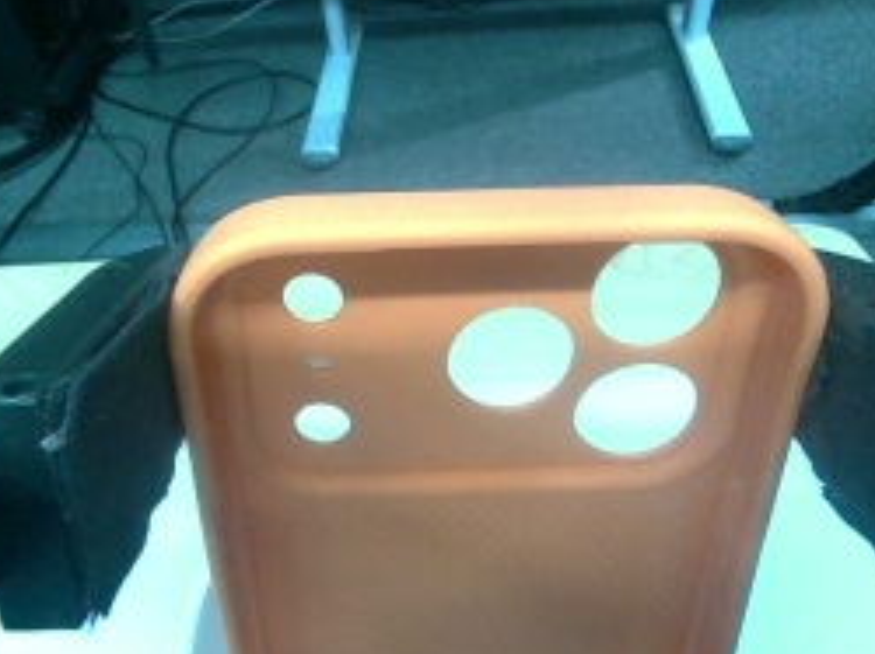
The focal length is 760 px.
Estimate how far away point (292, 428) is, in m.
0.09
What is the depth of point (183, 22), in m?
1.86
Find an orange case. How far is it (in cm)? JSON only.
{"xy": [442, 540], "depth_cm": 10.2}
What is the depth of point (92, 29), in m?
1.70
